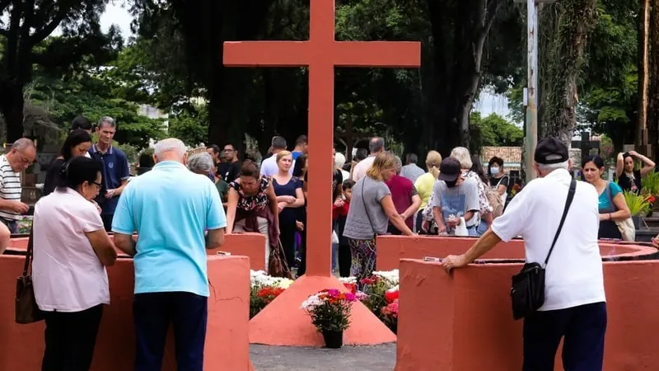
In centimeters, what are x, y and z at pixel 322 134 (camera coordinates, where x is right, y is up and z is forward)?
(-6, 45, 959)

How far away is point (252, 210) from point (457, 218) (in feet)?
6.82

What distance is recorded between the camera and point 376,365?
854 cm

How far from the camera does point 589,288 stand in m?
6.12

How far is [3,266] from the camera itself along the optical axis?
22.9 ft

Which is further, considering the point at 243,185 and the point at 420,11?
the point at 420,11

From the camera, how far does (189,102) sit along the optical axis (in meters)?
46.3

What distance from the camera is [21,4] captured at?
36.8 m

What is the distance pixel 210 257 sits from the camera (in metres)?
6.88

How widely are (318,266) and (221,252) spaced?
7.79ft

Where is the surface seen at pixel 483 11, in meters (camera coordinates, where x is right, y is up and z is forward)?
(4.63, 5.20, 32.75)

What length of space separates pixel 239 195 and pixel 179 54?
24600 mm

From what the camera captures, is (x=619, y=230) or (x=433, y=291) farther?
(x=619, y=230)

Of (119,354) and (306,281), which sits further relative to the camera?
(306,281)

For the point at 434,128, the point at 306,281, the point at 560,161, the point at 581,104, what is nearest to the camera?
the point at 560,161

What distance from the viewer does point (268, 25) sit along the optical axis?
3291cm

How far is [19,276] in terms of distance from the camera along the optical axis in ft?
22.2

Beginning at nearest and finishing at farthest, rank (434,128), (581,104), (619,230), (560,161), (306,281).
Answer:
(560,161), (306,281), (619,230), (434,128), (581,104)

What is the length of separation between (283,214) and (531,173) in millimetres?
8791

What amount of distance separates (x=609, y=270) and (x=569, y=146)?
1726 cm

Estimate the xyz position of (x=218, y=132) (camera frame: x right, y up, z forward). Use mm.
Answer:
(-3057, 1466, 30125)

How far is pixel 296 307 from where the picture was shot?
376 inches

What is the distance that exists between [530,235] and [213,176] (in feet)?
29.1
